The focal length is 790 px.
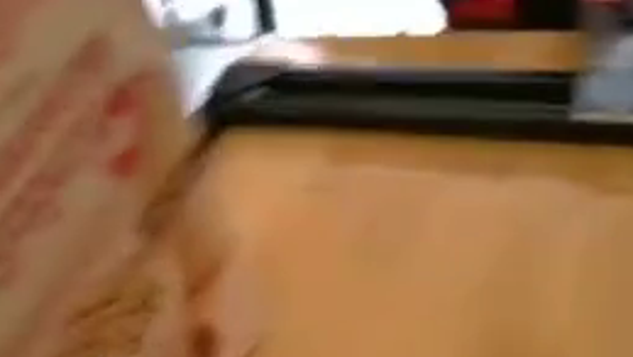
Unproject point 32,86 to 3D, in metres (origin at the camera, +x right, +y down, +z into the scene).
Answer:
(-0.107, -0.035, 0.289)

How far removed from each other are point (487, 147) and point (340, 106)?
0.397ft

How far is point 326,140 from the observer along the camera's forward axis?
2.159ft

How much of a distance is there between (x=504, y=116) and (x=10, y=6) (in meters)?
0.419

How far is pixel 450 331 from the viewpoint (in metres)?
0.470

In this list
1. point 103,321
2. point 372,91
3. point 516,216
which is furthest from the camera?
point 372,91

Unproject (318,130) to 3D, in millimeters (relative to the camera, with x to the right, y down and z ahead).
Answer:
(-1, -38, 670)

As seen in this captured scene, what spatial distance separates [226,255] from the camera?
0.423 m

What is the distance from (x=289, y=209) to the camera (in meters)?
0.586

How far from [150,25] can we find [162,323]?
5.64 inches

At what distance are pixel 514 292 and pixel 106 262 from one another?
261 mm

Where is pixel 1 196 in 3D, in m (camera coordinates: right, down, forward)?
(-0.117, 0.006, 0.281)

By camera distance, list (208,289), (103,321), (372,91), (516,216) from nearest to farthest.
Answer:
(103,321) < (208,289) < (516,216) < (372,91)

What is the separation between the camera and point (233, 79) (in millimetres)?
721

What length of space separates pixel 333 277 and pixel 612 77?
0.268m

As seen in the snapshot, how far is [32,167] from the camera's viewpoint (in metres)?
0.293

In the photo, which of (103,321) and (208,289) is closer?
(103,321)

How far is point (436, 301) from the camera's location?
492mm

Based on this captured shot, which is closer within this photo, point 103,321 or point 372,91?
point 103,321

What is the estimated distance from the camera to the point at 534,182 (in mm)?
577

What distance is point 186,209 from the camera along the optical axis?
38.2 centimetres

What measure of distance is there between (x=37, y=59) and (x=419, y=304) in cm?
28.8
